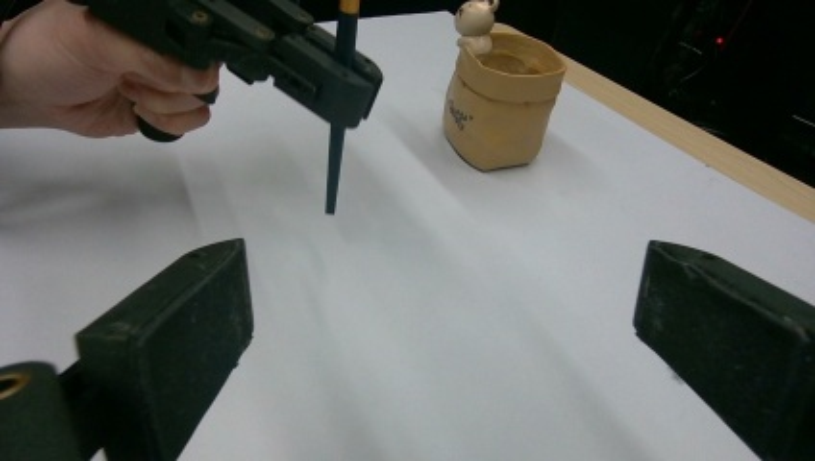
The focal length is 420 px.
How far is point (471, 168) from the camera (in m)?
0.316
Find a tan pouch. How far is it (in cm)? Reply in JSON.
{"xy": [504, 81], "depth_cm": 26.3}
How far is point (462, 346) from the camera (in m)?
0.205
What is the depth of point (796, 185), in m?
0.368
